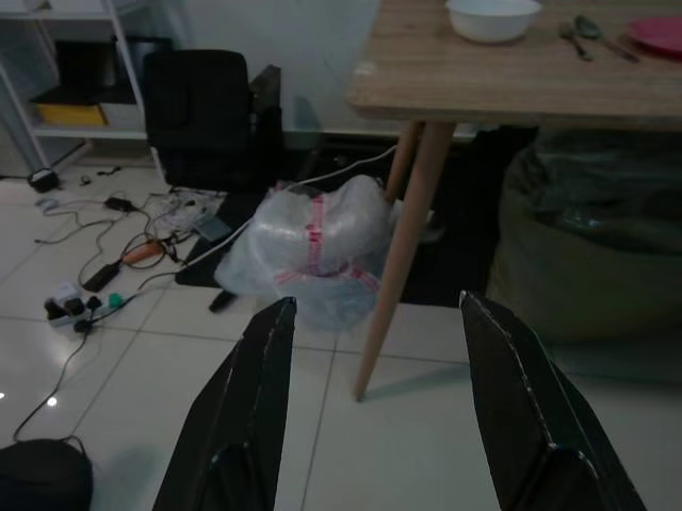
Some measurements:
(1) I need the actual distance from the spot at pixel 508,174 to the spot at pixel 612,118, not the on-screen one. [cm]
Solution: 57.3 centimetres
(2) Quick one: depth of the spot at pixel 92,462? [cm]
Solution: 88.2 centimetres
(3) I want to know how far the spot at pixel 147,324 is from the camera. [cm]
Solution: 115.0 centimetres
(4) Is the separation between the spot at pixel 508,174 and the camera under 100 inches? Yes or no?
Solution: Yes
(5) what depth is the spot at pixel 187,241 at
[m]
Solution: 1.411 metres
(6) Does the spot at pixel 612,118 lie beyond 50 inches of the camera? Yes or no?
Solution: No
